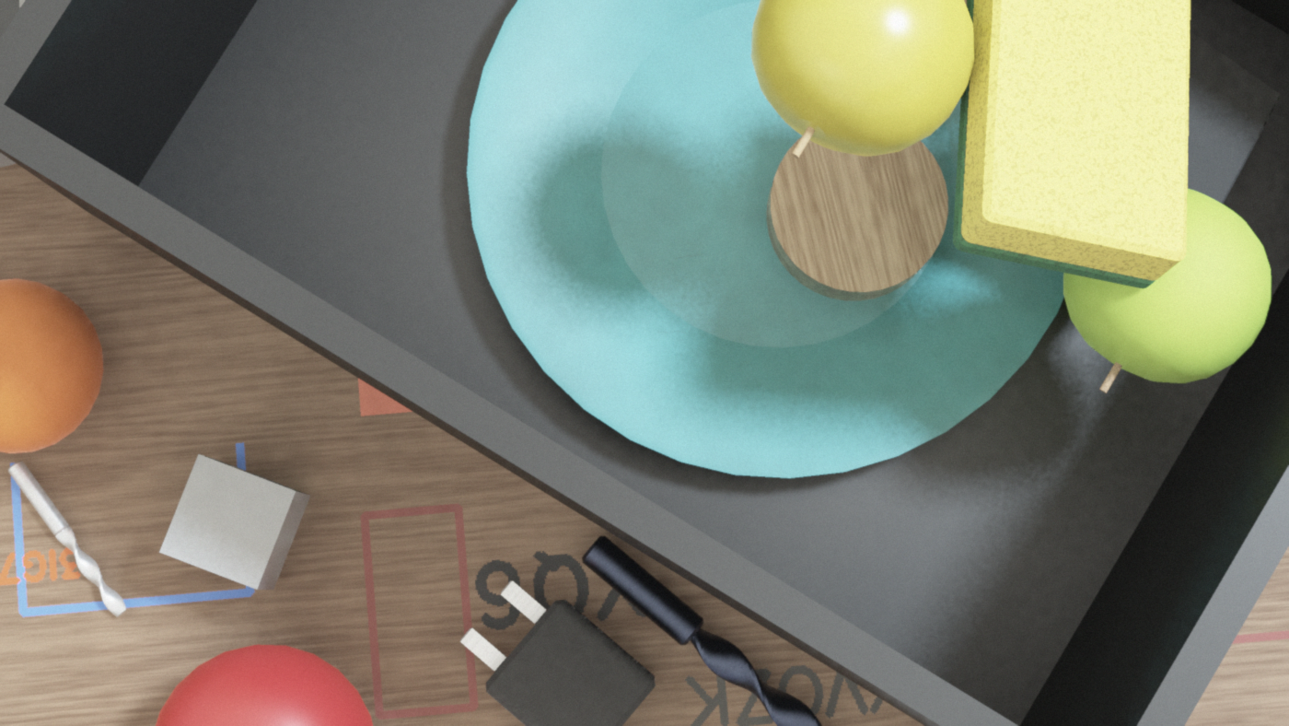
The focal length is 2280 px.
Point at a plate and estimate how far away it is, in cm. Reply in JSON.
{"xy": [686, 265], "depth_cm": 83.3}
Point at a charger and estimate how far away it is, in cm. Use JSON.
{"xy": [562, 669], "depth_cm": 80.2}
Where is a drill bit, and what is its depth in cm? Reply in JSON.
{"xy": [690, 630], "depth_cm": 81.5}
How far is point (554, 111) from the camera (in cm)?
83.2
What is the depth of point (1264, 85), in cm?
81.7
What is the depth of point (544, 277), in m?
0.823
